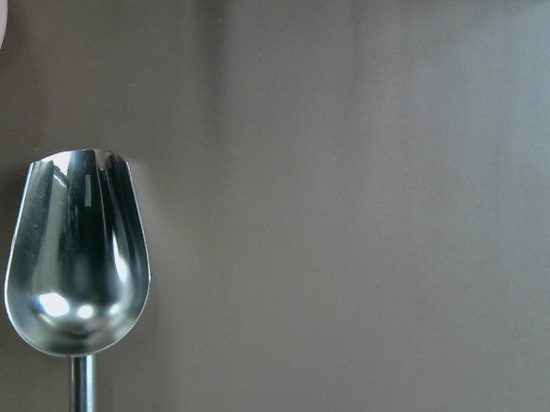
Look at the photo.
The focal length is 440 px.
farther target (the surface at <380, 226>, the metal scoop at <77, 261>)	the surface at <380, 226>
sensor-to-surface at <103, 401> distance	349 mm
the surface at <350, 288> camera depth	367 mm
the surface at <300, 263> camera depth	362 mm
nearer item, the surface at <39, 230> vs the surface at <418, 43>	the surface at <39, 230>
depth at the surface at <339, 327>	367 mm
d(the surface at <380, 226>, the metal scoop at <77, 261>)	240 mm
